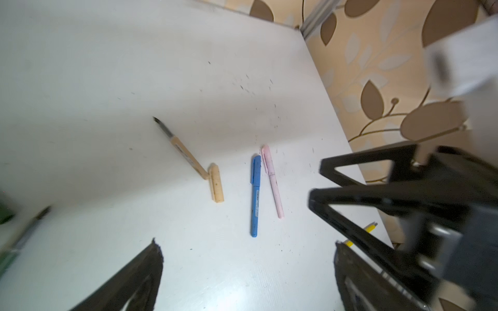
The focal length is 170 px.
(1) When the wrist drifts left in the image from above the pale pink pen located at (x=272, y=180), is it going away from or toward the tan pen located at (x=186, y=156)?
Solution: toward
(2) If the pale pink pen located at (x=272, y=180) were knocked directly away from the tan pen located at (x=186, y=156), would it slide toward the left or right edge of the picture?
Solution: right
